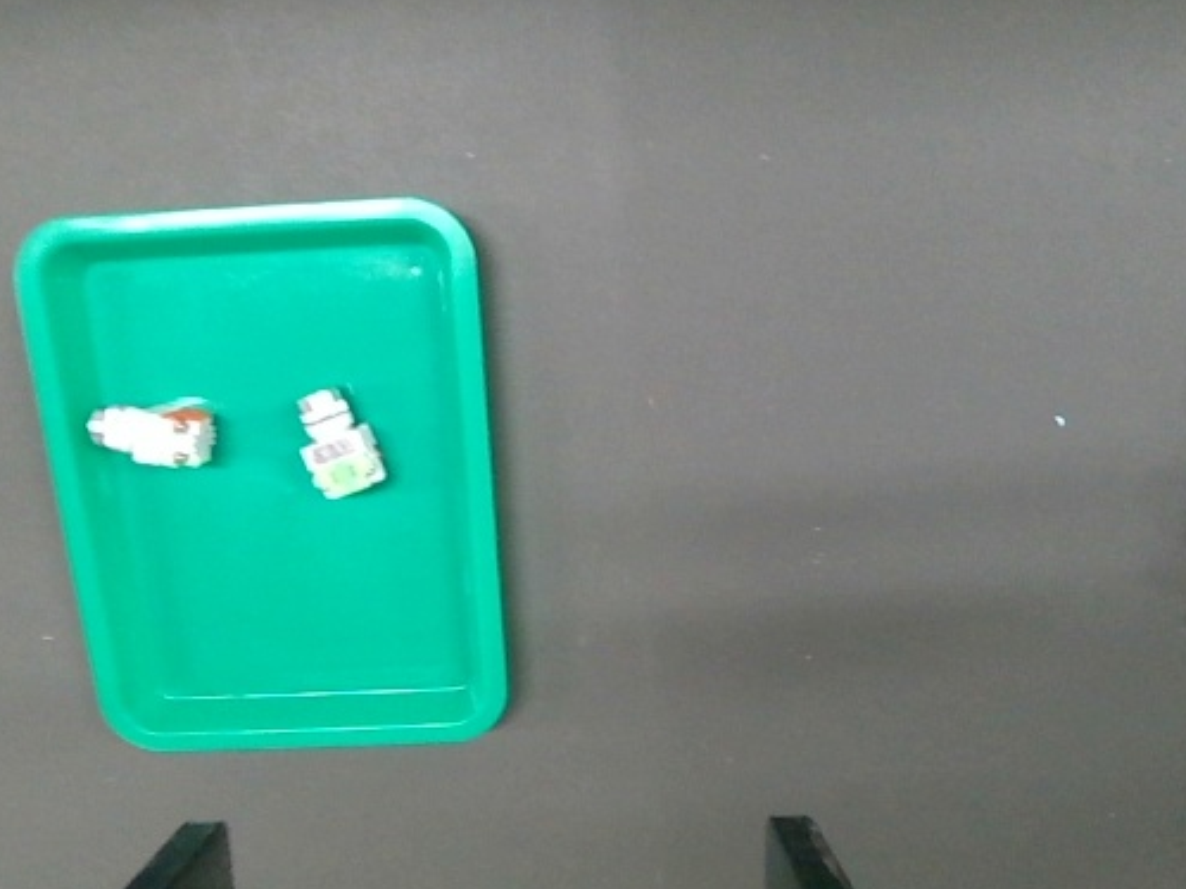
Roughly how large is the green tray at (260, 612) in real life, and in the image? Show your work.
Actual size ≈ 33.4 cm
Opposite edges: (243, 207), (280, 747)
Size in pixels = √((280 − 243)² + (747 − 207)²) = 541 px
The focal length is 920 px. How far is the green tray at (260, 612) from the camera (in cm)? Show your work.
Depth = focal length × actual size / size in pixels = 920 × 33.4 / 541 = 56.8 cm
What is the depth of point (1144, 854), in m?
0.636
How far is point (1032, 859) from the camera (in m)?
0.638
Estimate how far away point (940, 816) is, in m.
0.632
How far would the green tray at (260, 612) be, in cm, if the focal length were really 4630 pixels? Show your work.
Depth = focal length × actual size / size in pixels = 4630 × 33.4 / 541 = 285.8 cm
